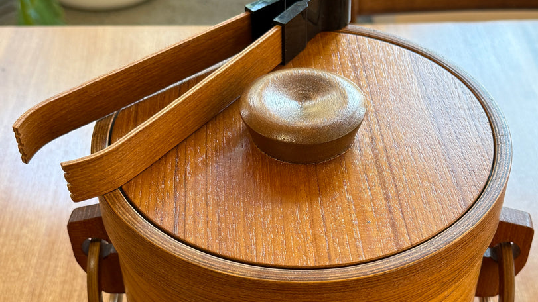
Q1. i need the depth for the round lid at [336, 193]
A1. 18.6in

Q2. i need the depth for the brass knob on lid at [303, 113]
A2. 18.7in

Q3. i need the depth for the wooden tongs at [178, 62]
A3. 20.5in

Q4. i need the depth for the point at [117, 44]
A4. 35.3in

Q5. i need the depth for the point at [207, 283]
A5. 17.4in

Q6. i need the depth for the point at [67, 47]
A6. 35.2in

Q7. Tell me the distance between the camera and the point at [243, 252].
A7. 17.5in

